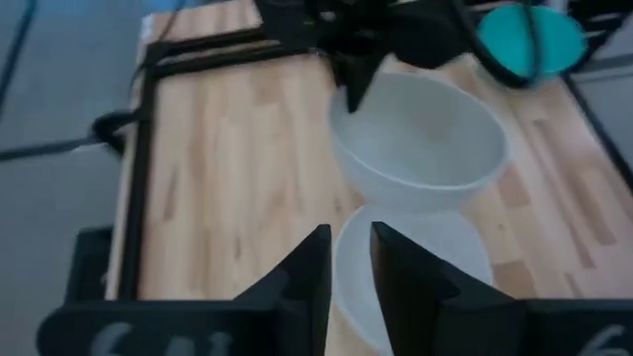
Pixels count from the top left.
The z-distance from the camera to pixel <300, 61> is 619 millimetres.
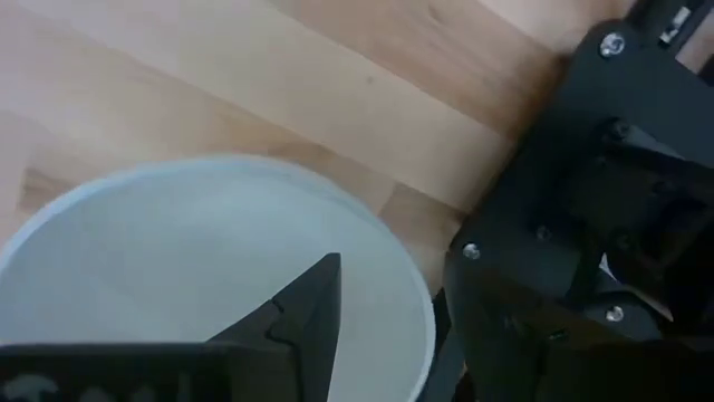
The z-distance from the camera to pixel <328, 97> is 168 millimetres.
